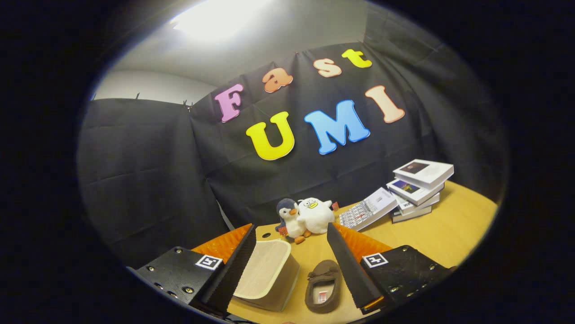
Between point (218, 206) and point (377, 77), the one that lies farther from the camera is point (218, 206).
Looking through the camera, point (400, 240) is about 314 mm away.
From the viewpoint of this photo, point (263, 248) is 407 mm away.
The depth of point (176, 103) is 921 mm.
The z-distance from the camera to point (373, 180) is 831 mm.
Point (229, 207) has a depth from the camera of 1090 mm.
